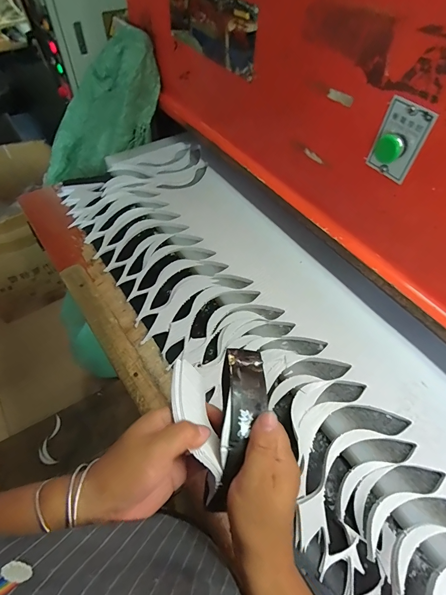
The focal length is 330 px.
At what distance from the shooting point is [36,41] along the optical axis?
120.6cm

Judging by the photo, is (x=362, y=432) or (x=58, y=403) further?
(x=58, y=403)

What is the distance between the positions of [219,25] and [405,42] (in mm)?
374

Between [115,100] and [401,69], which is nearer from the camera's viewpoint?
[401,69]

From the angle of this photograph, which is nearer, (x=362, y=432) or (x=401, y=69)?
(x=401, y=69)

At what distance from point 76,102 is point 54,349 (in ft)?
3.893

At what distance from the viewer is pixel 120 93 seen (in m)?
0.753

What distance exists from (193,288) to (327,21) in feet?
1.380

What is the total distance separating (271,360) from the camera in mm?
509

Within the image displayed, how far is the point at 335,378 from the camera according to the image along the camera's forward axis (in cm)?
48.7

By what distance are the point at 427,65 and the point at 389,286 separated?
0.915 feet

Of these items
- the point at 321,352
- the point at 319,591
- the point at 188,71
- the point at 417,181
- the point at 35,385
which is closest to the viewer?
the point at 319,591

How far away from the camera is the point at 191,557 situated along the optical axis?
0.900 feet

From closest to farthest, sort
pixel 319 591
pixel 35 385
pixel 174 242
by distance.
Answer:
pixel 319 591 → pixel 174 242 → pixel 35 385

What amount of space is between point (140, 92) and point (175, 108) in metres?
0.087

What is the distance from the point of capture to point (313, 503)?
1.338 ft

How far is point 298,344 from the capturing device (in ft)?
1.752

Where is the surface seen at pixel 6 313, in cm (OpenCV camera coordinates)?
(-107.5, 8.1, 163.7)

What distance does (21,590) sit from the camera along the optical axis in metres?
0.179

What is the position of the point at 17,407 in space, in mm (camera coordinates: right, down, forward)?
(-996, 531, 1593)

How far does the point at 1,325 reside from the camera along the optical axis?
1667 mm

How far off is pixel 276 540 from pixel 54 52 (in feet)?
4.840

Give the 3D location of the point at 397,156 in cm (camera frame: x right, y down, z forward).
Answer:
(21.8, -17.7, 41.3)
